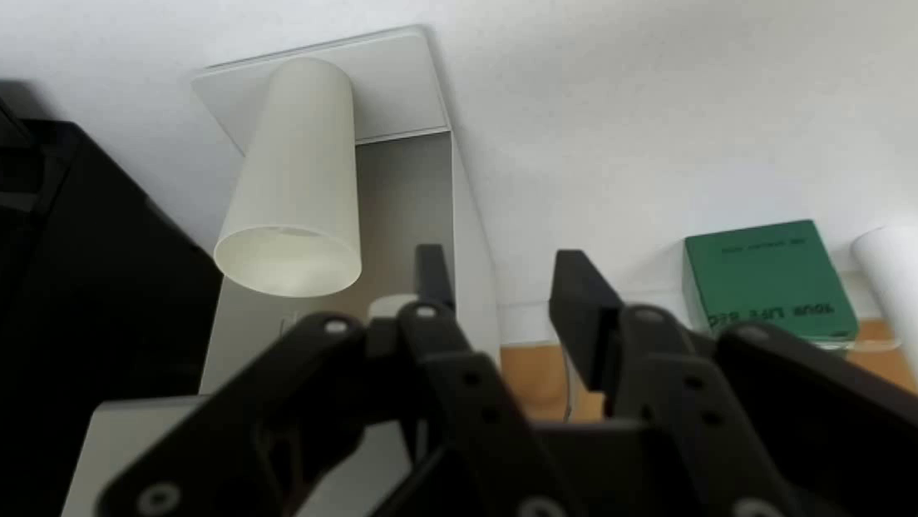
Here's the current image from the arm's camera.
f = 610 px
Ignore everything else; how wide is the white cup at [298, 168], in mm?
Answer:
about 74 millimetres
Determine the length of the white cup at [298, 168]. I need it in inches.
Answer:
about 6.4 inches
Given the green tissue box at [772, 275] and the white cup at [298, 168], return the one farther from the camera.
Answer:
the green tissue box
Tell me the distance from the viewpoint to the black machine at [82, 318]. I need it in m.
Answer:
about 0.495 metres
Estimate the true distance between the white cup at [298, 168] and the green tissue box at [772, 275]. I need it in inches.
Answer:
about 18.4 inches
